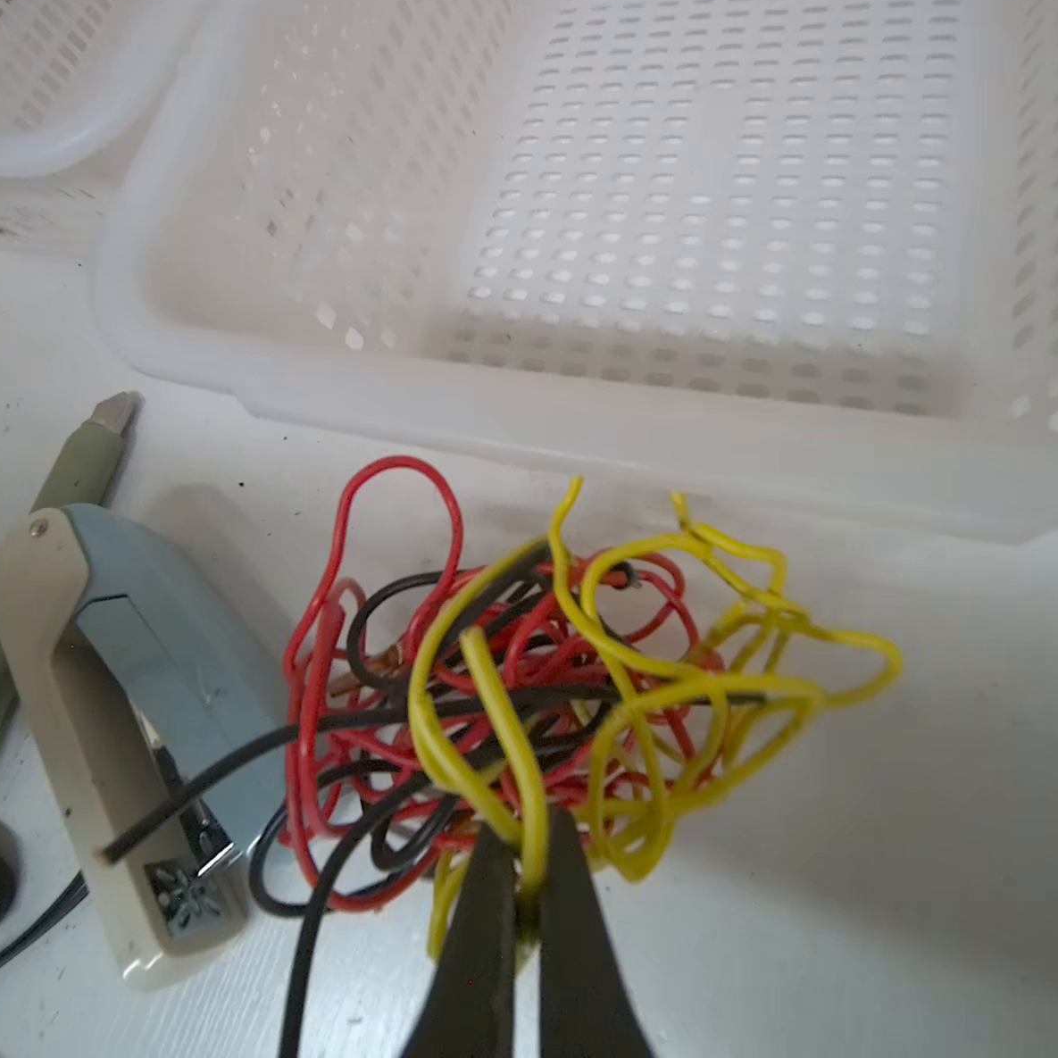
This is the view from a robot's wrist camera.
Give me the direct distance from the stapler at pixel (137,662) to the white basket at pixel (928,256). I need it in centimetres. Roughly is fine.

Roughly 29 cm.

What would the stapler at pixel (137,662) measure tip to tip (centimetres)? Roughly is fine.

Roughly 15 cm.

